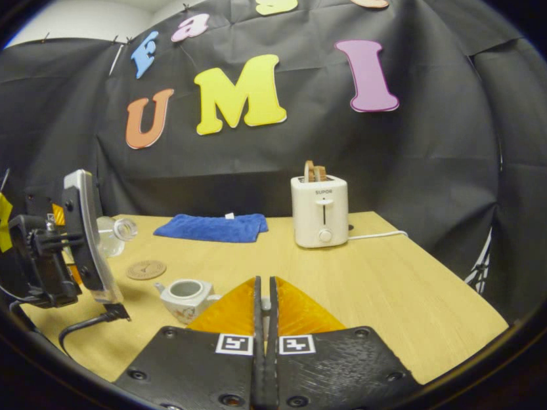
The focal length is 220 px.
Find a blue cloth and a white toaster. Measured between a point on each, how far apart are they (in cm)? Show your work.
Blue cloth: at (215, 229), depth: about 63.2 cm
White toaster: at (320, 196), depth: about 44.5 cm
Gap in the image plane: about 28.5 cm
Depth gap = 63.2 - 44.5 = 18.7 cm
Straight-line distance = sqrt(gap in the image plane^2 + depth gap^2) = sqrt(28.5^2 + 18.7^2) = 34.1 cm
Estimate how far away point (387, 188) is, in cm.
63.0
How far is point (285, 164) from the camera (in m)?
0.701
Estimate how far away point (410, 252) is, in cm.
36.3
